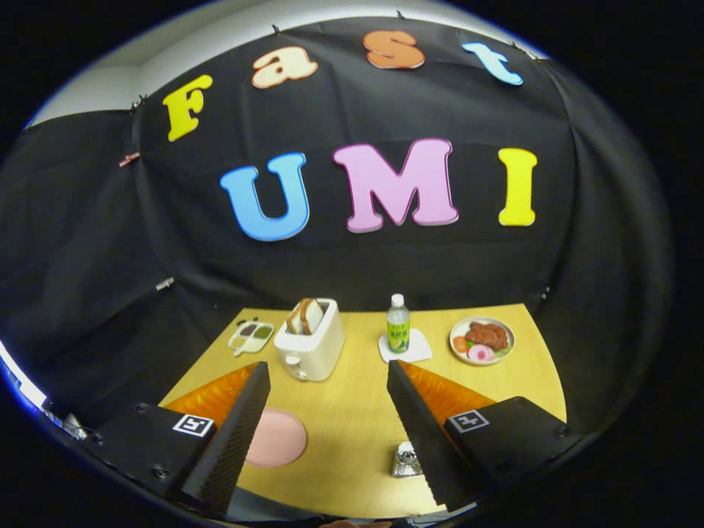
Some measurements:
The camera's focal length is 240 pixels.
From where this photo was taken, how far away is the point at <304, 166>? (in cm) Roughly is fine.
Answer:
About 69 centimetres.
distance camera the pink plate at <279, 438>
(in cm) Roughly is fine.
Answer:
Around 39 centimetres.
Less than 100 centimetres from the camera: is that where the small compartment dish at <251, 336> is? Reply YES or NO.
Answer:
YES.
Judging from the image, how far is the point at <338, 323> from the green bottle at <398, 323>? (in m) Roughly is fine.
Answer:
They're about 0.19 metres apart.
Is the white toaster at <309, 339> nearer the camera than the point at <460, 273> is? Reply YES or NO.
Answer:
YES.
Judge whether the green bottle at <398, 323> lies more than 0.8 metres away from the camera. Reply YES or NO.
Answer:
NO.
